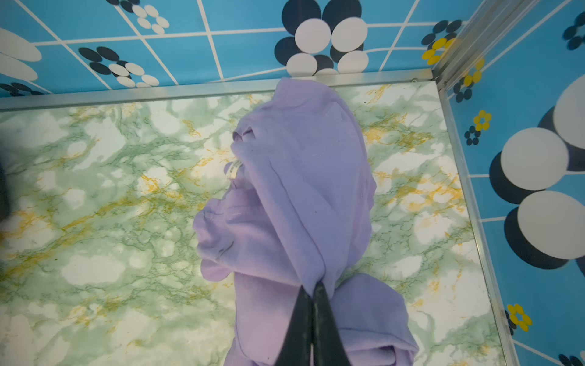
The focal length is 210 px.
If I'm looking through this camera, how far away is the spot at (x=515, y=153), in inches? Reply in plain English.
=> Approximately 11.6 in.
If I'm looking through this camera, how far away is the spot at (x=407, y=205), in inches? Reply in plain English.
=> Approximately 12.2 in.
If I'm looking through this camera, how far away is the spot at (x=469, y=288), in inches? Reply in plain English.
=> Approximately 11.3 in.
